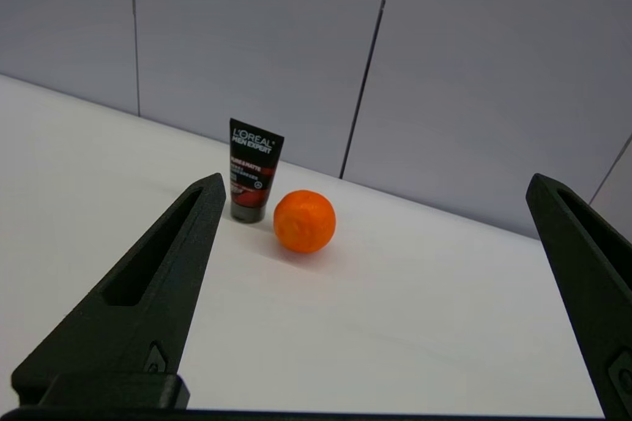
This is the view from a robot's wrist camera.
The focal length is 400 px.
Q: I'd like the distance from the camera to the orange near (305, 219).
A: 0.439 m
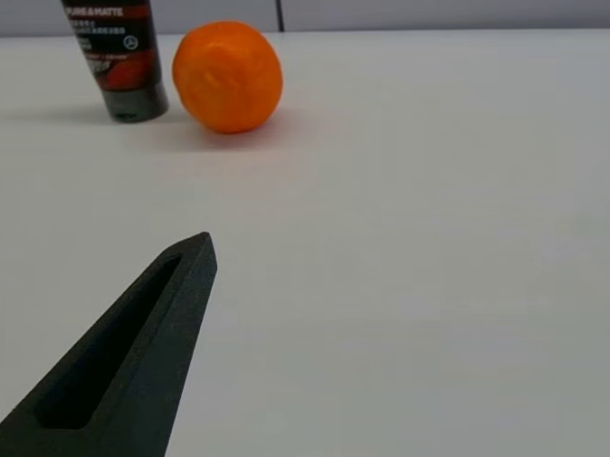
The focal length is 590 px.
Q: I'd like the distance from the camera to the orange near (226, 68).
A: 0.385 m
